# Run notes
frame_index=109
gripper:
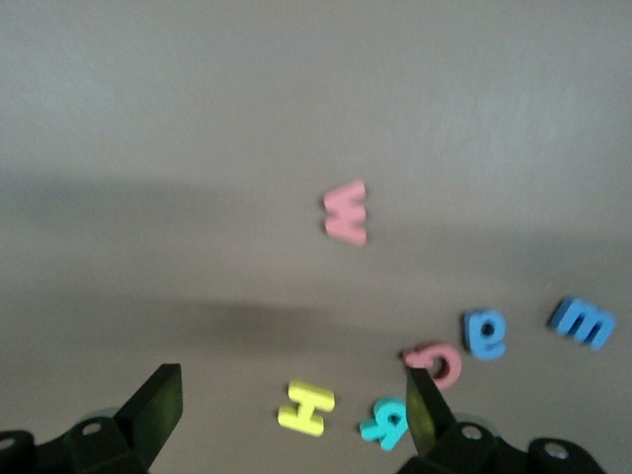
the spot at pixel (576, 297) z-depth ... 25.2 centimeters
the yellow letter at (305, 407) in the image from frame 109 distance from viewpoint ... 25.0 centimeters
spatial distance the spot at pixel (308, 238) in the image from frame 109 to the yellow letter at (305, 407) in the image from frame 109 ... 11.2 centimeters
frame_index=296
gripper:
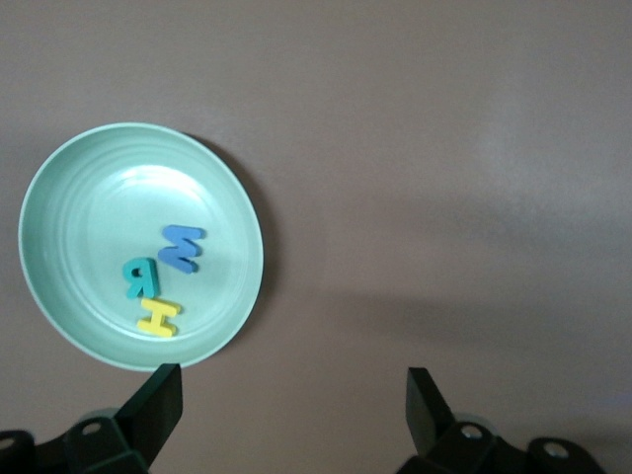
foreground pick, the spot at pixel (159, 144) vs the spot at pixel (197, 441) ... The spot at pixel (159, 144)
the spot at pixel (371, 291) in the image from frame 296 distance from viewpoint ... 32.1 centimeters
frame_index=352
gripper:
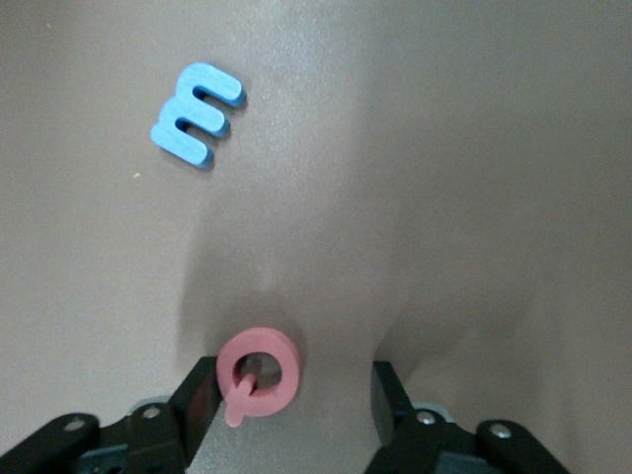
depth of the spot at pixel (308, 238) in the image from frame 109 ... 23.5 centimeters
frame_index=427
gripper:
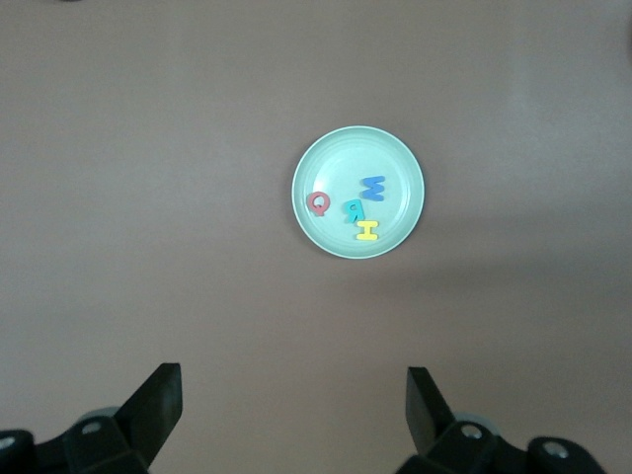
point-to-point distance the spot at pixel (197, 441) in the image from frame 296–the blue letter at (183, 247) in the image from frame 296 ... 18.6 centimeters
